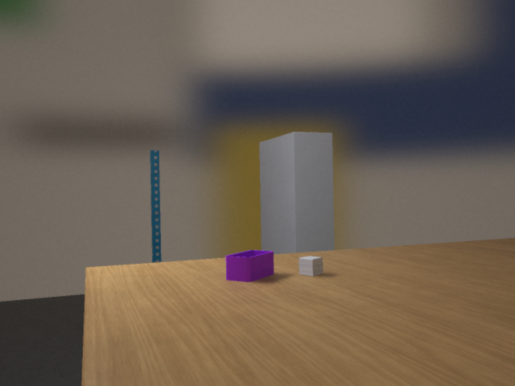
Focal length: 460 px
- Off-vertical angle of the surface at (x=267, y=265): 0 degrees
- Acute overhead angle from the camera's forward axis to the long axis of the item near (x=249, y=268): 30 degrees
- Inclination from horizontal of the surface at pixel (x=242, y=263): 90 degrees
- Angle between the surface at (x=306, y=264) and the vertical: 0 degrees
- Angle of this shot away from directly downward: 90 degrees
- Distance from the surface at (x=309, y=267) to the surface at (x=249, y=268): 4 inches
